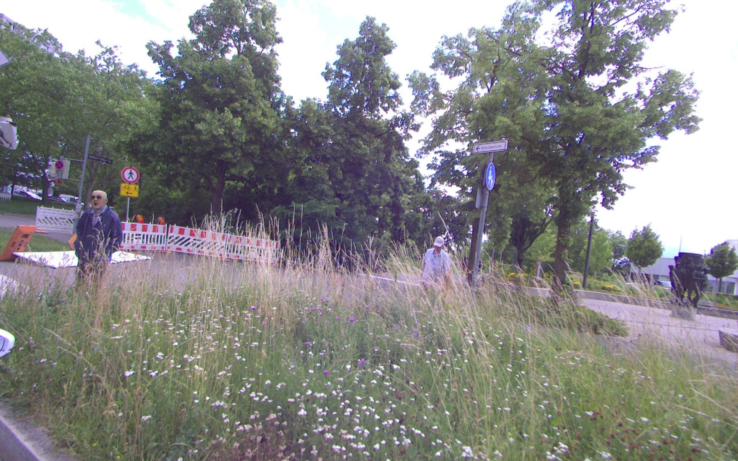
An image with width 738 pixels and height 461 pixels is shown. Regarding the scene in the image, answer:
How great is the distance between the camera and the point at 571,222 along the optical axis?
438 inches

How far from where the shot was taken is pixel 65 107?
2852cm

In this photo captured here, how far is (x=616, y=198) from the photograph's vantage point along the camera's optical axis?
12037 millimetres

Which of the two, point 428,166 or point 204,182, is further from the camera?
point 204,182

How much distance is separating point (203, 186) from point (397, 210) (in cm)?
1153

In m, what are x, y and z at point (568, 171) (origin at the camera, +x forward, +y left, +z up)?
(10.67, -5.55, 1.87)

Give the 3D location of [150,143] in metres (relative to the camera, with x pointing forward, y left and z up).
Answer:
(15.20, 8.84, 3.76)

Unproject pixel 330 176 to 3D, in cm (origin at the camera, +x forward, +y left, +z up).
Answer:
(1850, 194, 300)

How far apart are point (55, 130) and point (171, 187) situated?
1445cm

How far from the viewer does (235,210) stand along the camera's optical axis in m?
19.2

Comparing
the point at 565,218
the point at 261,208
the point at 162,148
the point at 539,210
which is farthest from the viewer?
the point at 261,208

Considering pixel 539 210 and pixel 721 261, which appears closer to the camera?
pixel 539 210

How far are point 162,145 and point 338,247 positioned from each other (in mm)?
8195

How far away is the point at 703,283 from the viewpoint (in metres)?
19.7

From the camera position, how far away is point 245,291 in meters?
8.92

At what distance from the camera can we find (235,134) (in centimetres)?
1465

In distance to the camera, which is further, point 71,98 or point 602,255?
point 602,255

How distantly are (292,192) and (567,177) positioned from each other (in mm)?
10828

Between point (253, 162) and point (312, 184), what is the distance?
9.16 feet

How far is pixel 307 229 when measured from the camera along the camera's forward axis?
16.6m

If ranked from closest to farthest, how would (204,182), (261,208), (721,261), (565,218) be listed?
(565,218) < (261,208) < (204,182) < (721,261)

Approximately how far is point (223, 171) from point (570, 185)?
47.6 feet

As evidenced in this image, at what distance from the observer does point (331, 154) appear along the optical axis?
1720 cm
